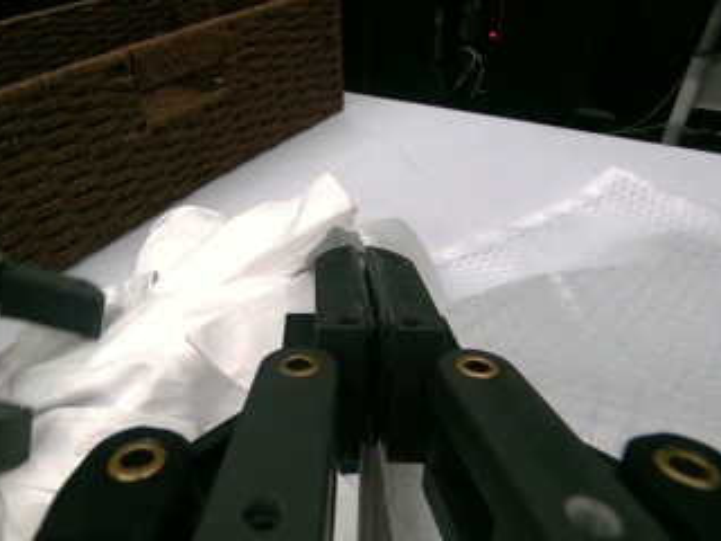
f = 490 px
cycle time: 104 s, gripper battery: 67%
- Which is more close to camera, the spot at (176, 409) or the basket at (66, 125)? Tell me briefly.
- Going with the spot at (176, 409).
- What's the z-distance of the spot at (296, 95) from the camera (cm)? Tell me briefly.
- Estimated at 45.1 centimeters.
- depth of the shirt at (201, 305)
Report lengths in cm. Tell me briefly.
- 18.5 centimeters.
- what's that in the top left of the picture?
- it's a brown woven basket with a handle opening in its side.
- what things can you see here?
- there's a brown woven basket, some white cloth, white mesh material, a pale table and black gripper parts.
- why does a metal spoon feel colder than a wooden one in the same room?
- metal conducts heat away from your hand faster than wood does.
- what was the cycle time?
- 104 s
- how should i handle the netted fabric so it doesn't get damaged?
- lift it gently and avoid snagging or tugging the fine netting.
